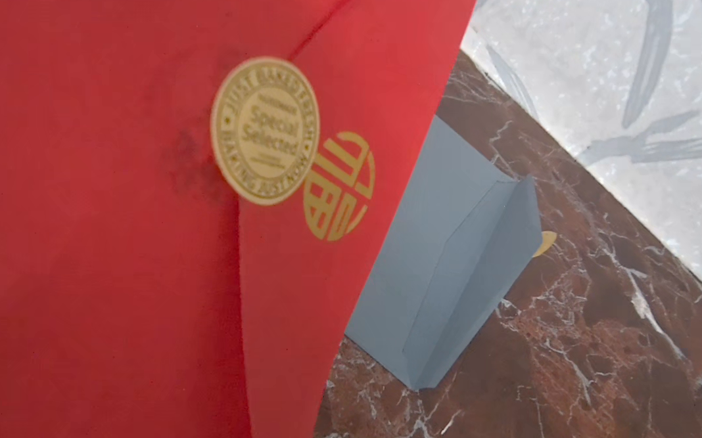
point <524, 114> camera range (millimeters): 467
sensor-to-point <255, 35> distance (millimeters): 86
point <535, 102> depth estimate (millimeters): 500
depth reading for point <447, 186> (millimeters): 368
depth of point <215, 64> (millimeters): 83
range to point <699, 147> (millimeters): 419
estimated depth of point <536, 306> (millimeters): 334
straight-line distance point <215, 64> to point <536, 306> (millimeters): 317
